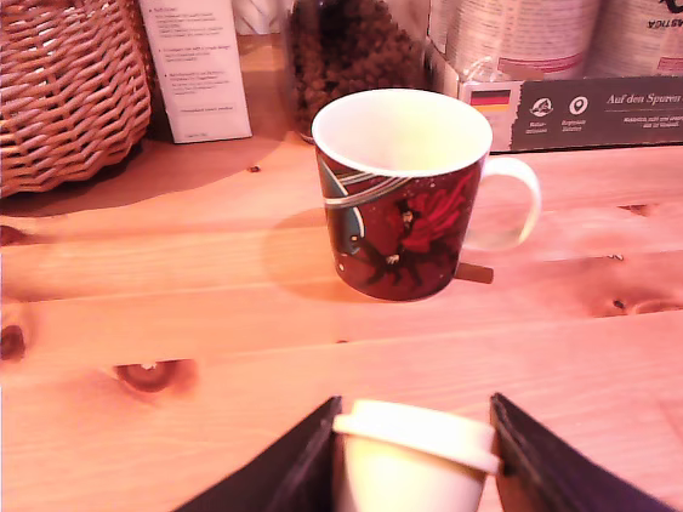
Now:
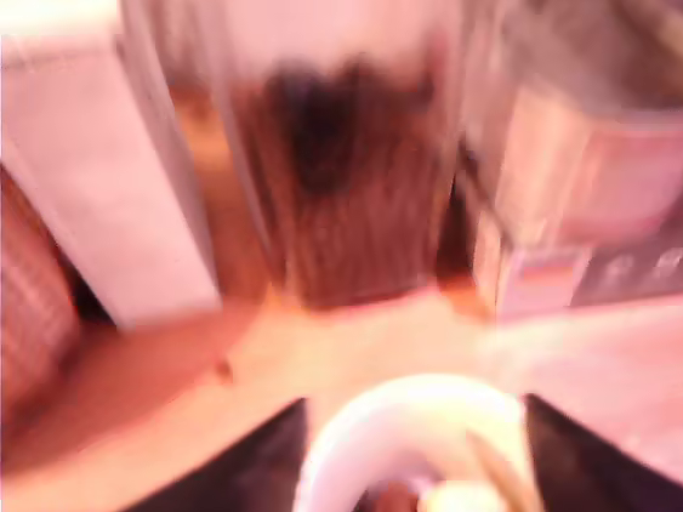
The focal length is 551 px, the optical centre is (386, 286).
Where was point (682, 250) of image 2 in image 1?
[585, 101]
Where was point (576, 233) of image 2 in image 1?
[509, 70]
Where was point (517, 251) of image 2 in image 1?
[468, 83]
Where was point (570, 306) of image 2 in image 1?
[509, 148]
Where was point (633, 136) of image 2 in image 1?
out of view
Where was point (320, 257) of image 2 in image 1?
[330, 87]
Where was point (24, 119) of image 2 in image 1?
out of view
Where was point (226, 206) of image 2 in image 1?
[258, 93]
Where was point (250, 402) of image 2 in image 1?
[272, 185]
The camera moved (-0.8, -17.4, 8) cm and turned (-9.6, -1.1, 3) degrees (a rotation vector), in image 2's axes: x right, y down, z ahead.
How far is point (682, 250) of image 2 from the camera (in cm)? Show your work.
Match in image 1: (585, 101)
Lens distortion: small
Corrected for the turn = (585, 101) rotated by (9.6, 1.1, -3) degrees = (600, -23)
Disparity in y = -23 − 250 = -273 px
Pixels from centre = -23 − 286 = -309 px
Depth = (focal length × move down − pixels from centre × move ahead) / disparity = (551 × (-17.4) − (-309) × 8) / (-273) = (-9587.4 − (-2472)) / (-273) = -7115.4 / (-273) = 26.1 cm
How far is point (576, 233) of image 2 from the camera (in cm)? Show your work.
Match in image 1: (509, 70)
Lens distortion: small
Corrected for the turn = (509, 70) rotated by (9.6, 1.1, -3) degrees = (516, -54)
Disparity in y = -54 − 233 = -287 px
Pixels from centre = -54 − 286 = -340 px
Depth = (focal length × move down − pixels from centre × move ahead) / disparity = (551 × (-17.4) − (-340) × 8) / (-287) = (-9587.4 − (-2720)) / (-287) = -6867.4 / (-287) = 23.9 cm
